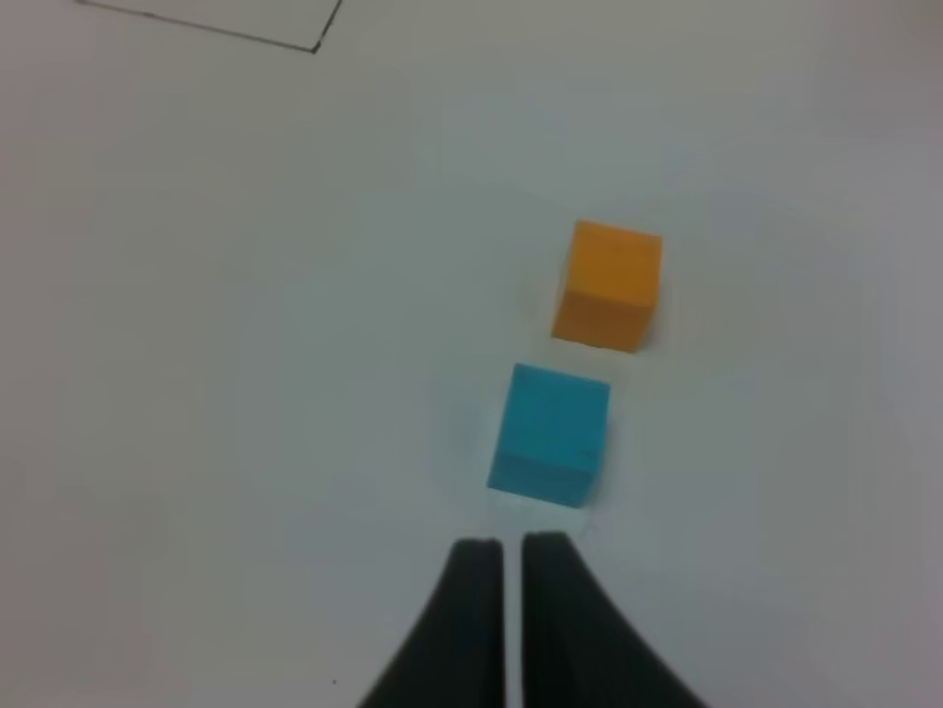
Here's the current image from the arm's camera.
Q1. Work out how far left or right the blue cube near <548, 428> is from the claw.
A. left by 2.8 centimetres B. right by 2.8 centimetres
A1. B

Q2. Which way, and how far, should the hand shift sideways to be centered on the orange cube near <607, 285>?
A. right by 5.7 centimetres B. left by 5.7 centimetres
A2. A

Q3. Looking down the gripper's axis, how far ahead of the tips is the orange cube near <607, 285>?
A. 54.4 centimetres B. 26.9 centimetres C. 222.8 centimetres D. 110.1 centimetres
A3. B

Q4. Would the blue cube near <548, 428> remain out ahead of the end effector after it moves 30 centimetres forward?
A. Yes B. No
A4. B

